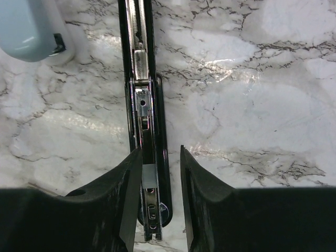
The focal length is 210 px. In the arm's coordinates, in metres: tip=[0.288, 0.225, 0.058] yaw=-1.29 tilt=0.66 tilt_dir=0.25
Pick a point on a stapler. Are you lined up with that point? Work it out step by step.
Stapler: at (26, 27)
Going straight down, the gripper lands at: (161, 145)
Offset right in the image ≈ -0.077 m
Offset up in the image ≈ 0.084 m
Image right, in the arm's axes = (cos(yaw), sin(yaw)) = (cos(-1.29), sin(-1.29)) = (0.277, -0.961)
Image up, in the arm's axes = (-sin(yaw), cos(yaw)) = (0.961, 0.277)
Move = offset right * image right + offset up * image up = -0.077 * (0.277, -0.961) + 0.084 * (0.961, 0.277) = (0.059, 0.097) m
Goal = tip + move = (0.288, 0.225) + (0.059, 0.097) = (0.347, 0.322) m
Length of the move = sqrt(0.059^2 + 0.097^2) = 0.114 m
Lined up (within 0.02 m)? 0.114 >= 0.02, so no
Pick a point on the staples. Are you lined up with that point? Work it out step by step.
Staples: at (149, 175)
Going straight down, the gripper lands at: (161, 145)
Offset right in the image ≈ -0.010 m
Offset up in the image ≈ -0.023 m
Image right, in the arm's axes = (cos(yaw), sin(yaw)) = (cos(-1.29), sin(-1.29)) = (0.277, -0.961)
Image up, in the arm's axes = (-sin(yaw), cos(yaw)) = (0.961, 0.277)
Move = offset right * image right + offset up * image up = -0.010 * (0.277, -0.961) + (-0.023) * (0.961, 0.277) = (-0.025, 0.003) m
Goal = tip + move = (0.288, 0.225) + (-0.025, 0.003) = (0.263, 0.228) m
Length of the move = sqrt((-0.025)^2 + 0.003^2) = 0.025 m
Lined up (within 0.02 m)? 0.025 >= 0.02, so no
